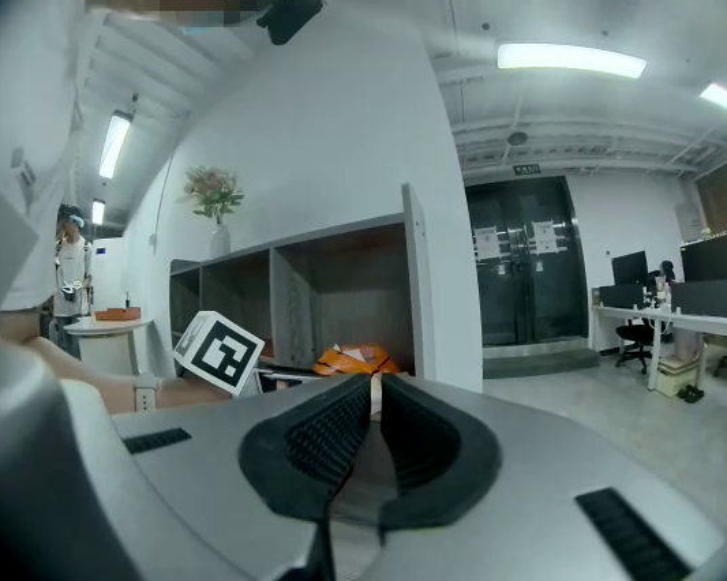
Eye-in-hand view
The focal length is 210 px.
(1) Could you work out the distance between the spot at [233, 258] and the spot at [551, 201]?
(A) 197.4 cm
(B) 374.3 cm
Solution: (B)
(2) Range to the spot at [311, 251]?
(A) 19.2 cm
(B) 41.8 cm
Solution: (B)
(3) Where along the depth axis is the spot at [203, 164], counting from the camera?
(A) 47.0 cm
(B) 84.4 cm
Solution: (B)
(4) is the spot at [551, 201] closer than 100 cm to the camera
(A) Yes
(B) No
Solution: (B)
